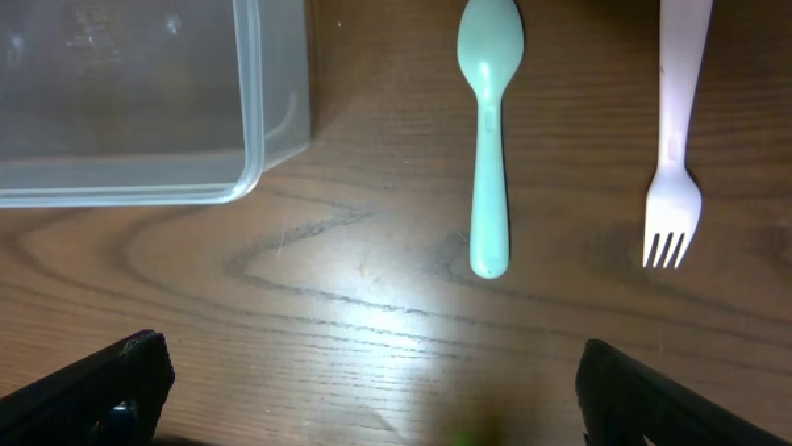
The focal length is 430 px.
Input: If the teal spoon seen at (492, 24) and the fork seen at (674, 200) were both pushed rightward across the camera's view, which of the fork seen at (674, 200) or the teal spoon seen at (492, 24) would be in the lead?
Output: The fork
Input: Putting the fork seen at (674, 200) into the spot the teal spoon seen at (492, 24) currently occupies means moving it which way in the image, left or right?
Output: Left
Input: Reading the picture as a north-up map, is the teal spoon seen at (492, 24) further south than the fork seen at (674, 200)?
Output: No
